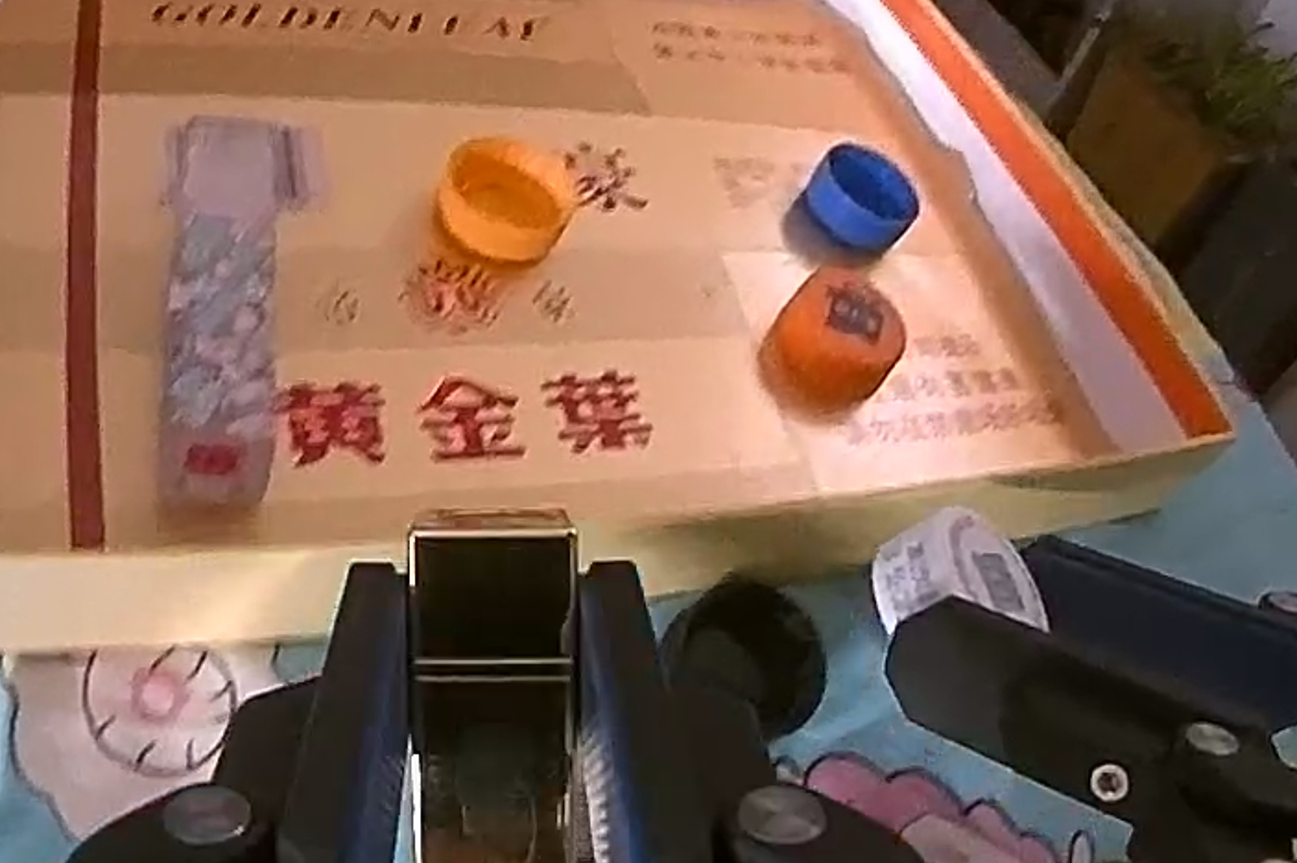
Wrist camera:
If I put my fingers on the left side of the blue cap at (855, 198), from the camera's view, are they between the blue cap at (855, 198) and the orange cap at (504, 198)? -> yes
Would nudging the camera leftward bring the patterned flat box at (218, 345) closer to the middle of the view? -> yes
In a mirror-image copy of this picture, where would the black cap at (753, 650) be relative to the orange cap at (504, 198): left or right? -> left
